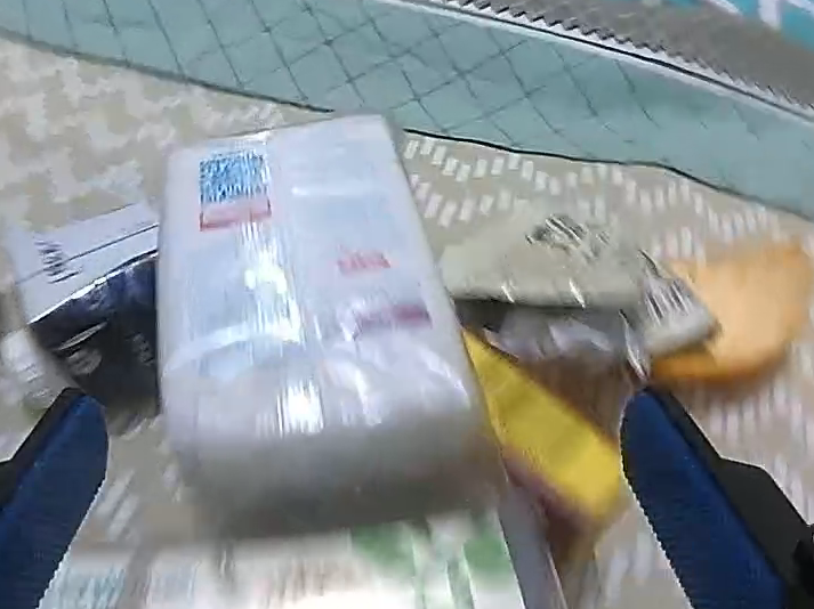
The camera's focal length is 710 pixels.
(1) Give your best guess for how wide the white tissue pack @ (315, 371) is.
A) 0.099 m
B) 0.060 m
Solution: B
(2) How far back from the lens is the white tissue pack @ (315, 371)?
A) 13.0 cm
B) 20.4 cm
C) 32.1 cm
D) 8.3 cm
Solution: A
